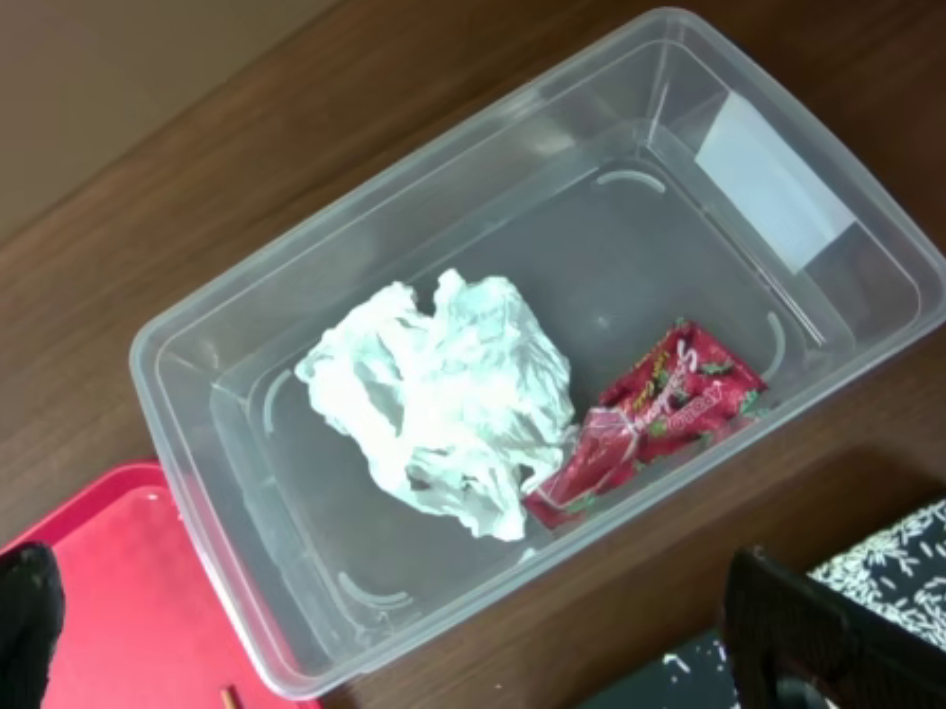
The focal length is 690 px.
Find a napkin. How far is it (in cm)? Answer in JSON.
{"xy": [447, 405], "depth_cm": 35.7}
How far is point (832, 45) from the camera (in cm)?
41.0
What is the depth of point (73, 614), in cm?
40.0
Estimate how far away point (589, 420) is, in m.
0.353
